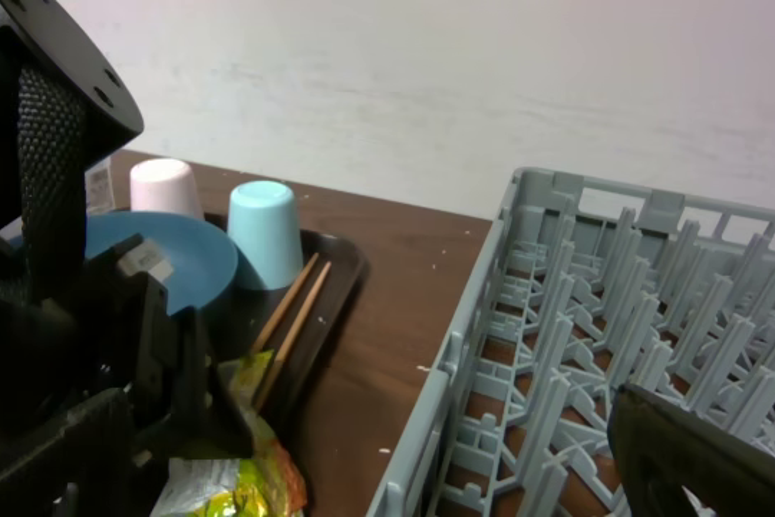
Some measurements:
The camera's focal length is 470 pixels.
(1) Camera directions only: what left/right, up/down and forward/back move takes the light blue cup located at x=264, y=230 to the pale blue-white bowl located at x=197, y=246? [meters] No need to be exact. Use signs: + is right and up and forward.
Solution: (-0.07, -0.01, 0.02)
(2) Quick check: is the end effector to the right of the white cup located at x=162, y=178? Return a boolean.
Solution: True
